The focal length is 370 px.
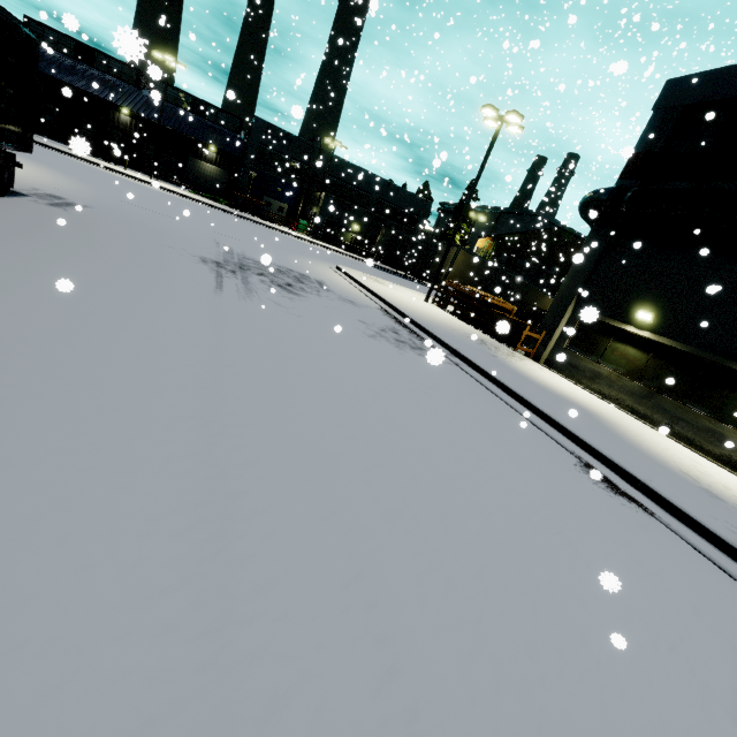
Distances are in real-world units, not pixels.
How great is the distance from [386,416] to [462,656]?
11.0 ft

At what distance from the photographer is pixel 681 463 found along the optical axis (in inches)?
328

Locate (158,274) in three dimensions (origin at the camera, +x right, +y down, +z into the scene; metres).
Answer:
(-4.63, -2.07, 8.12)

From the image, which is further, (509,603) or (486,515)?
(486,515)

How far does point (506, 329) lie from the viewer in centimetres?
365

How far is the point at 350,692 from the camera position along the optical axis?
2.05 meters

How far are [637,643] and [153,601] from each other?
3833 millimetres

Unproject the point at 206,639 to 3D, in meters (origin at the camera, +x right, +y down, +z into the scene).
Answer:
(-0.89, 1.49, 2.03)

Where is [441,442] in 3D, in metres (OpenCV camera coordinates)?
(1.08, 1.09, 5.43)

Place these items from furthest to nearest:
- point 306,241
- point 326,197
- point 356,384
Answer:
point 326,197 → point 306,241 → point 356,384

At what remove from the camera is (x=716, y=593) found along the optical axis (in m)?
4.36

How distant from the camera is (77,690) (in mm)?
1671

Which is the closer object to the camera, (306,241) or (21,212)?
(21,212)

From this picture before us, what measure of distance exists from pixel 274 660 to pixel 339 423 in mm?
2921

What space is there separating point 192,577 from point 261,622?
519 millimetres

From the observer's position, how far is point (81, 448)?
115 inches

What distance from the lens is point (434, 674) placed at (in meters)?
2.30

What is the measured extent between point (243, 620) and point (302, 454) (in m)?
1.82

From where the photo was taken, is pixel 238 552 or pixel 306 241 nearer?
pixel 238 552

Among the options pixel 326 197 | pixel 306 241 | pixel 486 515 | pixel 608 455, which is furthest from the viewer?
pixel 326 197

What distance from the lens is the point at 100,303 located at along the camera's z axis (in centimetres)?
561

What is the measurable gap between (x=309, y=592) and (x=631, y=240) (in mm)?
16249

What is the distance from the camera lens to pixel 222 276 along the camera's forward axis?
10148mm
